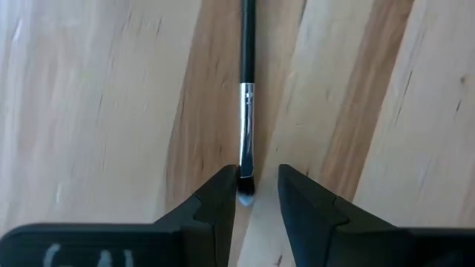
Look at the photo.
In a straight line, how far is the makeup brush seen at [247, 111] from the fingertips? Use a full sentence. Answer: The makeup brush seen at [247, 111] is located 34 mm from the end effector's fingertips.
